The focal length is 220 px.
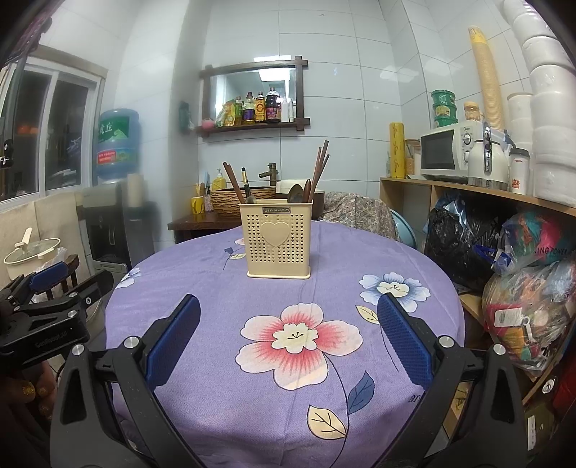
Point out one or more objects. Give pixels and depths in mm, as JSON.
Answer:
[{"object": "cream utensil holder", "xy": [275, 239], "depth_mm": 424}, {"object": "big pink flower", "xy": [298, 334], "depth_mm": 278}]

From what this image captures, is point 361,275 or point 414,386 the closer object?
point 414,386

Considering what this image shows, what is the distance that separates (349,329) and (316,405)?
0.13 m

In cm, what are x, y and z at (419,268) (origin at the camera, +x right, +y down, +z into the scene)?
(30.3, 8.3, 44.4)

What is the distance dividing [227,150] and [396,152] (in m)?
1.10

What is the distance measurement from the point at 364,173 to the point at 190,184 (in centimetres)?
116.5

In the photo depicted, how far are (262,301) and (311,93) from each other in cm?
141.9

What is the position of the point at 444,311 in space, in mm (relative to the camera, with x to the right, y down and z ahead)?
(257, 130, 282)

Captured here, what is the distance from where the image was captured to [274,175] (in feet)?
4.45

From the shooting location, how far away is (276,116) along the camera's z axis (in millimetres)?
1227

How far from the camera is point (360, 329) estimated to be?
279 mm

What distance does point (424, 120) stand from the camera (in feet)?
3.36

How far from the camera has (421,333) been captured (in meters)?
0.07

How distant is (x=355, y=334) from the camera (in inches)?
10.60

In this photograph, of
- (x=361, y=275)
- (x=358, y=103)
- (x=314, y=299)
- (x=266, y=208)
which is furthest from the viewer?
(x=358, y=103)

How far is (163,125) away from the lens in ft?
3.21

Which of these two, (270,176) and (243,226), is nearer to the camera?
(243,226)

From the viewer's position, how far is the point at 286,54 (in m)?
1.21
